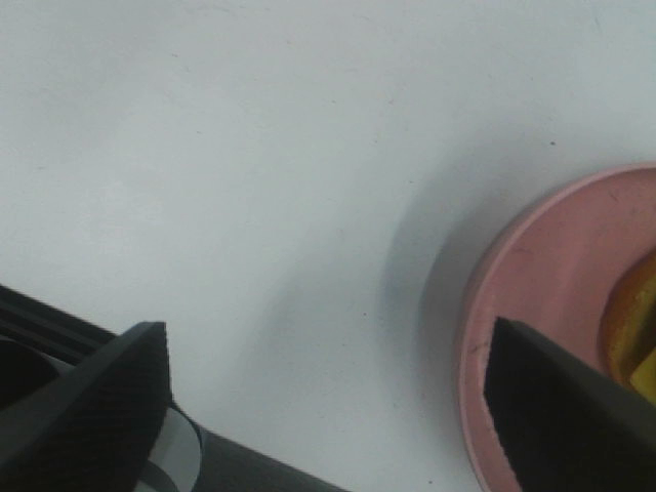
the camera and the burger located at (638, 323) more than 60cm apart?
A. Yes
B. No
B
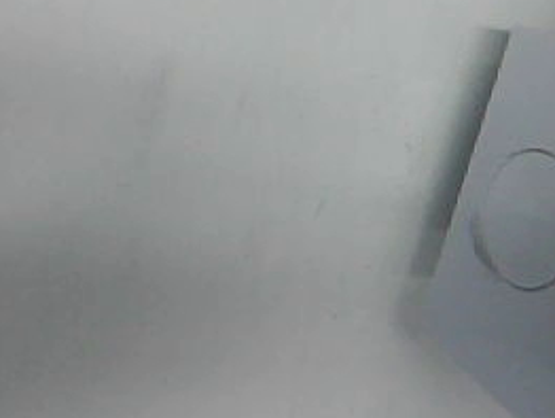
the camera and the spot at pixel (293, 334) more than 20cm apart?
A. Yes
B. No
A
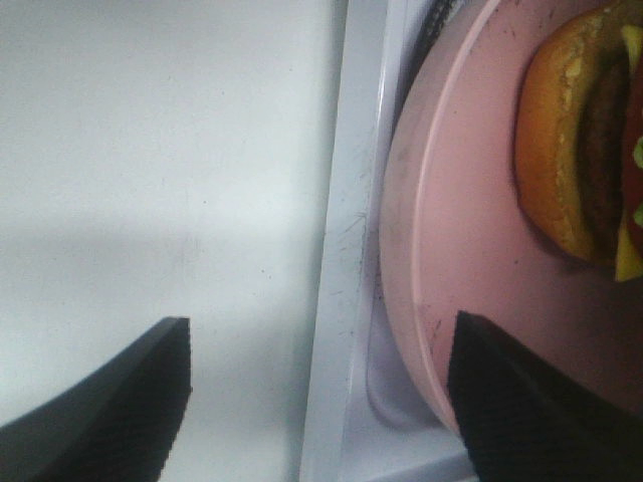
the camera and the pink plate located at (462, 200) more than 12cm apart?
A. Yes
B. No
A
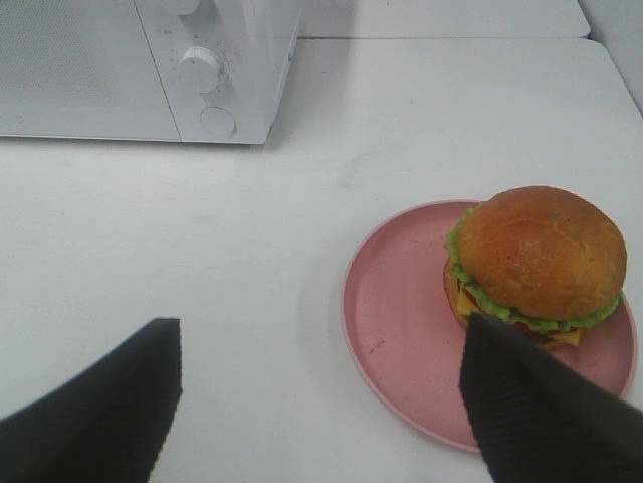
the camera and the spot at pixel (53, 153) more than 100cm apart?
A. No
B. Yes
A
